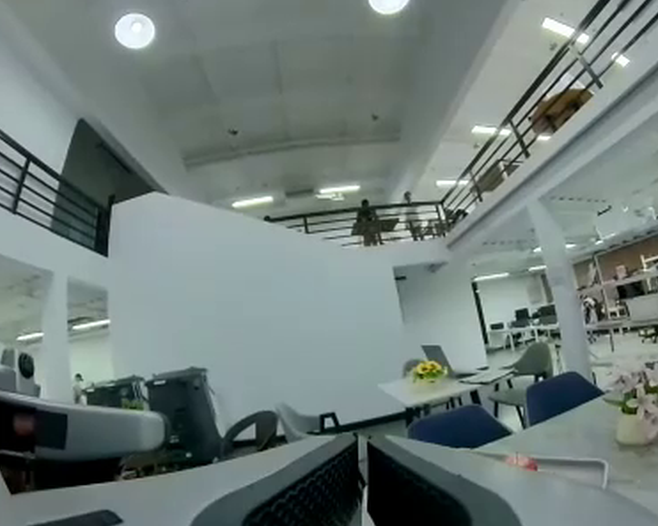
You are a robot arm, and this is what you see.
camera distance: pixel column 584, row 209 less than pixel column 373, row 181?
Yes.
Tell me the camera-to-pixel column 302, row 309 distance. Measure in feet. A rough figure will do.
About 10 ft.
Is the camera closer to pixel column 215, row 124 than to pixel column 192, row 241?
No.
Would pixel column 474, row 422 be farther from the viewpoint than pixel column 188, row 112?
No.
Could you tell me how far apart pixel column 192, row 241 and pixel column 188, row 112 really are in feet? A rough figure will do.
About 11 ft.
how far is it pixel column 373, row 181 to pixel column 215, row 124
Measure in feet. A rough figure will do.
About 14 ft.
